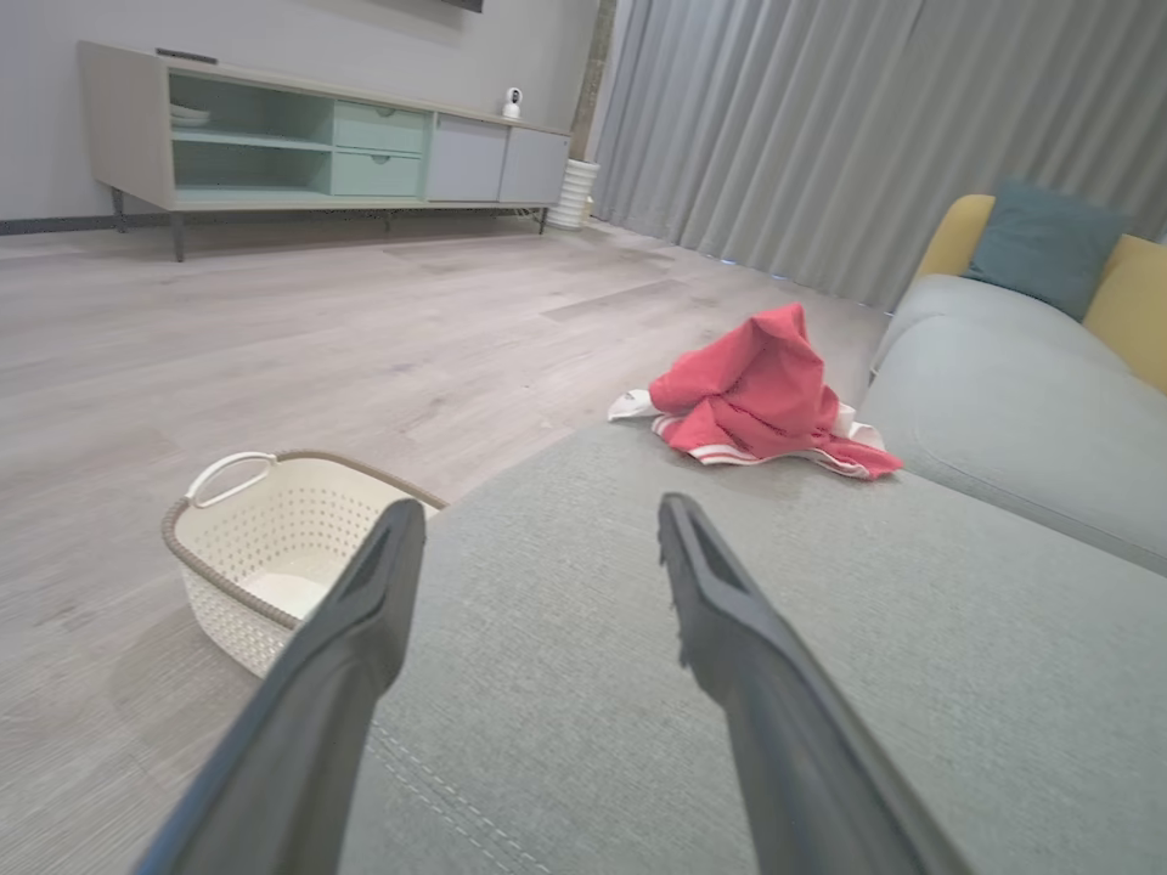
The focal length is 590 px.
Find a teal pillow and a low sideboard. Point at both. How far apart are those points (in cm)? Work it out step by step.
Teal pillow: at (1043, 244), depth ~ 217.3 cm
Low sideboard: at (309, 141), depth ~ 189.1 cm
Difference across the image ~ 266.8 cm
Depth difference = 217.3 - 189.1 = 28.2 cm
Distance = sqrt(difference across the image**2 + depth difference**2) = sqrt(266.8**2 + 28.2**2) = 268.3 cm
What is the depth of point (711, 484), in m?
0.409
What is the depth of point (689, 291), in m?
2.689
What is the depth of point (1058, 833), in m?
0.221
